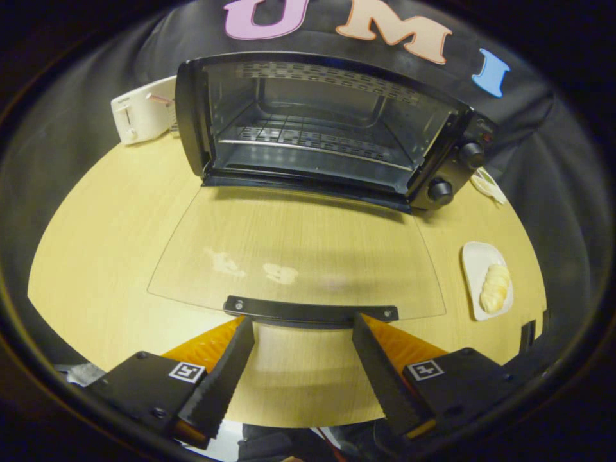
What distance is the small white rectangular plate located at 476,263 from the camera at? Around 0.237 meters.
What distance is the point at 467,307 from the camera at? Around 0.195 meters.
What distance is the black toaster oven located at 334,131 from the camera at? Around 0.342 meters.
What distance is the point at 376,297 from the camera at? Around 0.193 meters.
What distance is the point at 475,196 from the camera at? Around 0.355 meters.
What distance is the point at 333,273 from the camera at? Around 0.203 meters.
